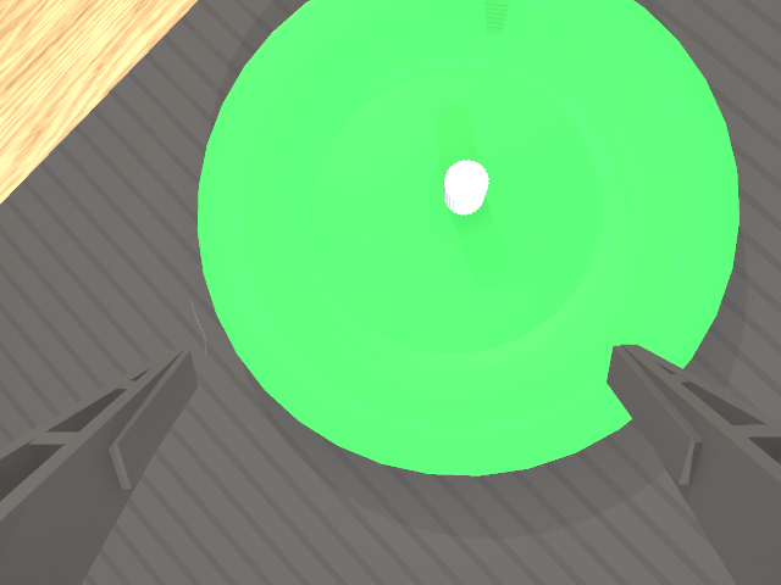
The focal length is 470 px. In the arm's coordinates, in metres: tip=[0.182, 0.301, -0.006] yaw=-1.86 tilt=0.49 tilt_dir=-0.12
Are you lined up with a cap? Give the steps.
Cap: at (465, 187)
Going straight down, the gripper lands at: (418, 347)
Gap right in the picture ≈ 0.019 m
Gap up in the picture ≈ 0.061 m
Picture right, in the arm's axes = (cos(yaw), sin(yaw)) = (cos(-1.86), sin(-1.86)) = (-0.285, -0.958)
Picture up, in the arm's axes = (-sin(yaw), cos(yaw)) = (0.958, -0.285)
Move = gap right · picture right + gap up · picture up = 0.019 · (-0.285, -0.958) + 0.061 · (0.958, -0.285) = (0.053, -0.036) m
Target = tip + move = (0.182, 0.301) + (0.053, -0.036) = (0.235, 0.265) m
Distance to move = √(0.053² + (-0.036)²) = 0.064 m
Lined up (within 0.02 m)? 0.064 ≥ 0.02, so no
